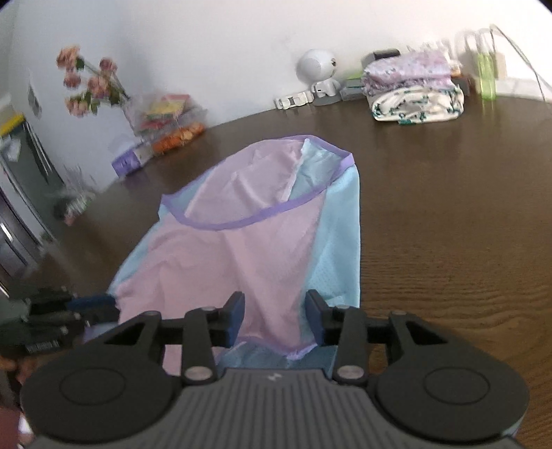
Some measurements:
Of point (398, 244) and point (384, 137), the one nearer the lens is point (398, 244).
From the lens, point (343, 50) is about 49.7cm away.
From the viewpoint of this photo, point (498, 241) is 14.2cm away.
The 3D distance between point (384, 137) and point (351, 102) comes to 22.7cm.
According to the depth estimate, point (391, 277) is 16.5cm from the camera.
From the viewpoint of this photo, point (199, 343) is 6.7cm away.
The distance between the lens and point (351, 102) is 49.8cm.
